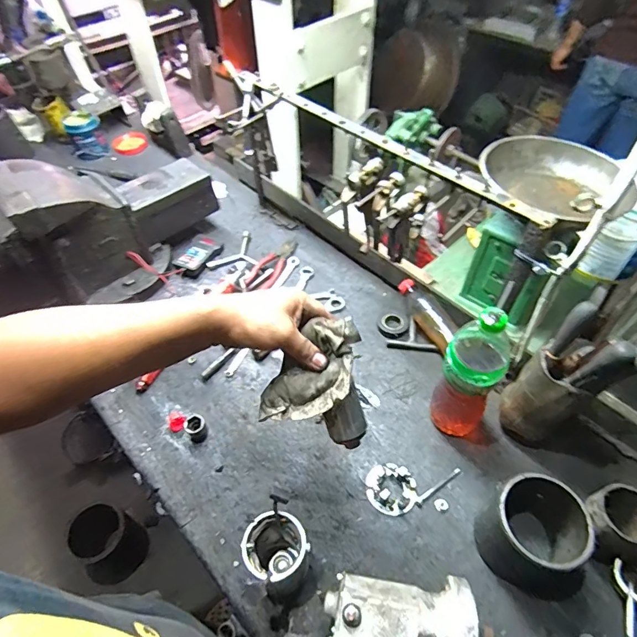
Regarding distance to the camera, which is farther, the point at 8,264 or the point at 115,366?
the point at 8,264

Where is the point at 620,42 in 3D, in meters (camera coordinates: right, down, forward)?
(1.183, -1.081, 1.682)

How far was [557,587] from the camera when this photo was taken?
0.558m

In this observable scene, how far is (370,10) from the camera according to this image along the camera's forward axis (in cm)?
106.8

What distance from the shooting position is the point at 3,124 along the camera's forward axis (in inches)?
45.51

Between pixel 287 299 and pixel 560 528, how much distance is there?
0.480m

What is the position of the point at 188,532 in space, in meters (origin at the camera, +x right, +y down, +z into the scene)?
(-0.190, 0.311, 0.625)

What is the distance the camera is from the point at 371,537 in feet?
2.012

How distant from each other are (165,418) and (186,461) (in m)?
0.091

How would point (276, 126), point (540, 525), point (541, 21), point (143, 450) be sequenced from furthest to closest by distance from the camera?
point (541, 21), point (276, 126), point (143, 450), point (540, 525)

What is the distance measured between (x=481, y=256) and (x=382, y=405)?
1.160 ft

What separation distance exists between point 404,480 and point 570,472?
264mm

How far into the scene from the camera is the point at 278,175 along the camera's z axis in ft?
4.031

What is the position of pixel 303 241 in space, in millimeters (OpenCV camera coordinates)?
(-35, -183, 1019)

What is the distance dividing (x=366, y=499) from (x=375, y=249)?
43.0cm

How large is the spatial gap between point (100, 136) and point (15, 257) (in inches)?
25.16

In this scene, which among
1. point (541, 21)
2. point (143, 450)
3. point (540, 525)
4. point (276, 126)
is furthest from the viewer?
point (541, 21)

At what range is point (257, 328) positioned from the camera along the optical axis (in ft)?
1.470

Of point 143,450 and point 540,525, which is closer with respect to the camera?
point 540,525

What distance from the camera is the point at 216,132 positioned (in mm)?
1789

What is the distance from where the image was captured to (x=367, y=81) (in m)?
1.198

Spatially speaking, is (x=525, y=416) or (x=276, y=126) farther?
(x=276, y=126)

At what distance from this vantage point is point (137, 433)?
72.4cm
